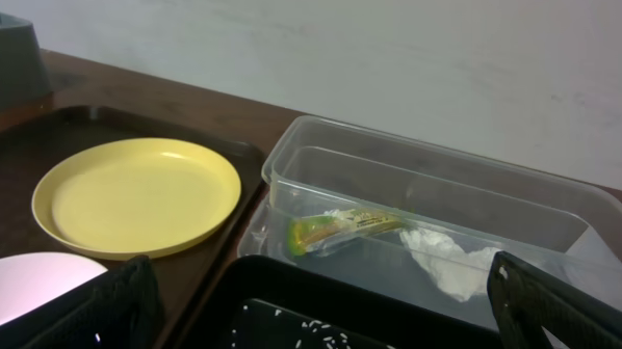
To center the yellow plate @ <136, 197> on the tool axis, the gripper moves 184 millimetres left and 106 millimetres down.
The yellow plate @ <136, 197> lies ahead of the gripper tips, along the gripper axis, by 224 millimetres.
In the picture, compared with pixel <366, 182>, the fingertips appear lower.
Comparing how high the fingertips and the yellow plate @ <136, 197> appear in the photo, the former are lower.
